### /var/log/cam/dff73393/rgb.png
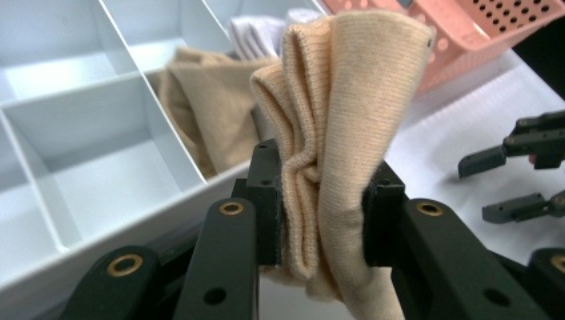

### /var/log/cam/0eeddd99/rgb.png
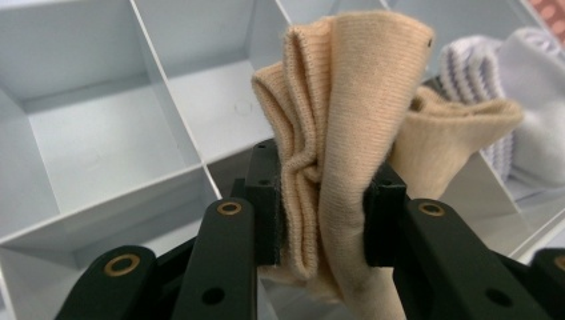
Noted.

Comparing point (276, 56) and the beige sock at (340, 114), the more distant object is point (276, 56).
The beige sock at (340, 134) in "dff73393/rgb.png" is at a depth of 71 millimetres.
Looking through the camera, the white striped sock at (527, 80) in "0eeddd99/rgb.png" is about 134 millimetres away.
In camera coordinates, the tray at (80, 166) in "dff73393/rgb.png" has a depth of 174 millimetres.
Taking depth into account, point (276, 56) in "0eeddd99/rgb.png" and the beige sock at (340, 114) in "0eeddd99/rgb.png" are 96 millimetres apart.
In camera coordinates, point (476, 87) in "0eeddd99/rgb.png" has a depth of 127 millimetres.
